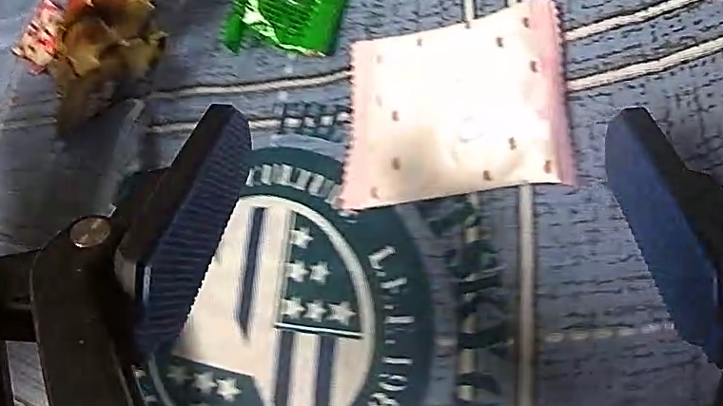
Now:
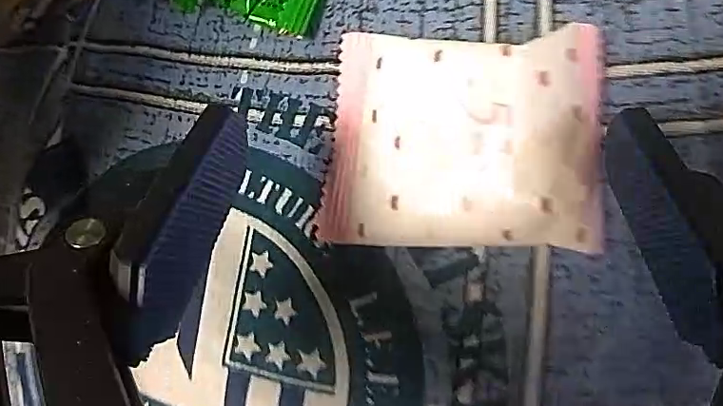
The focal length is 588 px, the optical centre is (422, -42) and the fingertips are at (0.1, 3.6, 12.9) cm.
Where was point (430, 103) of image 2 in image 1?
[418, 81]
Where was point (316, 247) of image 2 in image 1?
[343, 217]
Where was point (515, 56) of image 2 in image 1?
[475, 29]
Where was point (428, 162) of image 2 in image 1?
[420, 128]
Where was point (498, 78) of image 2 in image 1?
[467, 49]
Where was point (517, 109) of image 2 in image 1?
[484, 71]
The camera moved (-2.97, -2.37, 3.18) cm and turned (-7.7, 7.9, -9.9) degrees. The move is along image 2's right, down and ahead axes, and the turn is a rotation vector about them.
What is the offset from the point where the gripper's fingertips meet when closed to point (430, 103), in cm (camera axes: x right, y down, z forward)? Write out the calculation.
In image 1: (418, 81)
Lens distortion: small
With the camera's turn undone = (418, 81) rotated by (7.7, -7.9, 9.9) degrees = (323, -8)
Parallax in y = -8 − 103 = -111 px
Pixels from centre = -8 − (-42) = 34 px
Depth = (focal length × move down − pixels from centre × move ahead) ÷ parallax = (588 × (-2.37) − 34 × 3.18) ÷ (-111) = (-1393.56 − 108.12) ÷ (-111) = -1501.68 ÷ (-111) = 13.5 cm
Right of the camera = (x − centre x) × depth ÷ focal length = (430 − 422) × 13.5 ÷ 588 = 0.2 cm
Down from the camera = (y − centre y) × depth ÷ focal length = (103 − (-42)) × 13.5 ÷ 588 = 3.3 cm
Offset = (right, down, depth) − fingertips = (0.2, 3.3, 13.5) − (0.1, 3.6, 12.9) = (0.1, -0.3, 0.6) cm
Between the fingers? maybe
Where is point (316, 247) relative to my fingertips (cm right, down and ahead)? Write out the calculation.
In image 1: (343, 217)
Lens distortion: noticeable, but triangulation still works here
With the camera's turn undone = (343, 217) rotated by (7.7, -7.9, 9.9) degrees = (228, 111)
Parallax in y = 111 − 247 = -136 px
Pixels from centre = 111 − (-42) = 153 px
Depth = (focal length × move down − pixels from centre × move ahead) ÷ parallax = (588 × (-2.37) − 153 × 3.18) ÷ (-136) = (-1393.56 − 486.54) ÷ (-136) = -1880.1 ÷ (-136) = 13.8 cm
Right of the camera ≈ -2.8 cm
Down from the camera ≈ 7.5 cm
Offset = (right, down, depth) − fingertips = (-2.8, 7.5, 13.8) − (0.1, 3.6, 12.9) = (-2.9, 3.9, 0.9) cm
Between the fingers? no
